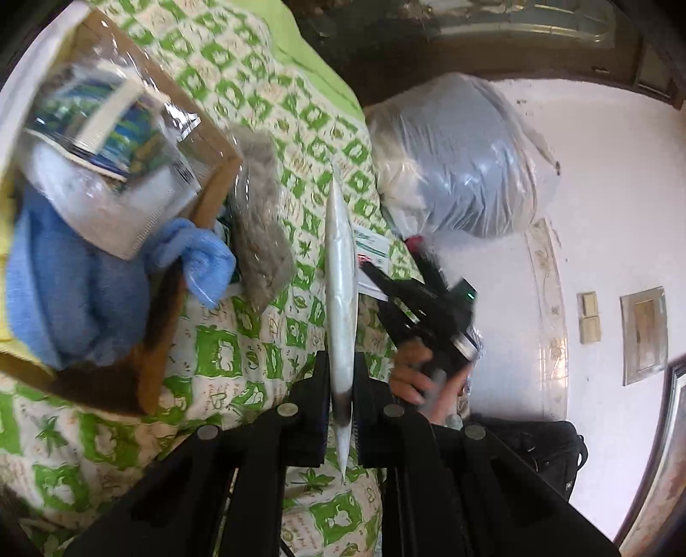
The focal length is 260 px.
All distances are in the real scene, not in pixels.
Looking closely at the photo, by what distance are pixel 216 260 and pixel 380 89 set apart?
1.14 meters

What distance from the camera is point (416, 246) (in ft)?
1.94

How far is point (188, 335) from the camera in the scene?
16.8 cm

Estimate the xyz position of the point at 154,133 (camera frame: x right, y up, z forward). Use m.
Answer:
(-0.106, 0.090, 0.105)

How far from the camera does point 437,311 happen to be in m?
0.28

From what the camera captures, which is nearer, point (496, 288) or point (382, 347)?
point (382, 347)

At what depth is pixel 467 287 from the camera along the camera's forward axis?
1.100ft

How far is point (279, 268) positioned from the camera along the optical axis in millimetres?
277

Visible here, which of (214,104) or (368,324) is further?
(368,324)

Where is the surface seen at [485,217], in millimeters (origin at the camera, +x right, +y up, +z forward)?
(320, 156, 502)

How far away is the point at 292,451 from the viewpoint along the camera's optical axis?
6.6 centimetres

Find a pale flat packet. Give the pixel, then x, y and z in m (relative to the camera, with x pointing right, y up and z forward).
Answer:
(341, 274), at (0.001, 0.005, 0.090)

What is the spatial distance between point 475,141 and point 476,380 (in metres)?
0.67

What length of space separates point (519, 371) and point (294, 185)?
2.643ft

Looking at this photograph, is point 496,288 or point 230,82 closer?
point 230,82

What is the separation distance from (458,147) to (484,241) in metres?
0.45

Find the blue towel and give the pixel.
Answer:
[77, 291]

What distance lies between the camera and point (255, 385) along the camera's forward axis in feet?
0.73

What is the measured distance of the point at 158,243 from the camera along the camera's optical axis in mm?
119
